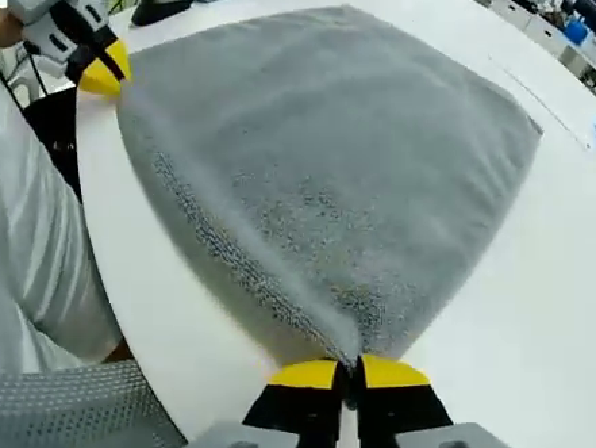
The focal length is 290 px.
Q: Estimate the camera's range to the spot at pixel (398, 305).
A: About 14 cm.
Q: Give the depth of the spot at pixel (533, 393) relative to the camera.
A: About 11 cm.
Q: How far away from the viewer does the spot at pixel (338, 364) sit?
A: About 10 cm.
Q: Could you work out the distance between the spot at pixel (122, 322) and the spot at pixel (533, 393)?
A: About 26 cm.
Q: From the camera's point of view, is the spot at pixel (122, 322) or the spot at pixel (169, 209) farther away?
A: The spot at pixel (169, 209).
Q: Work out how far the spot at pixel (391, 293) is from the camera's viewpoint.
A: About 14 cm.
